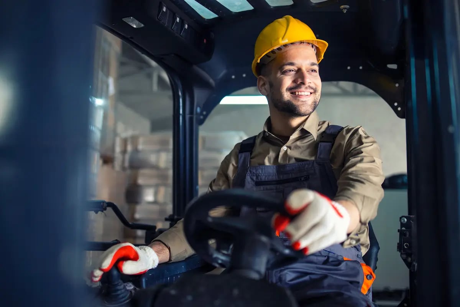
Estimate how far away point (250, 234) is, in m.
1.21
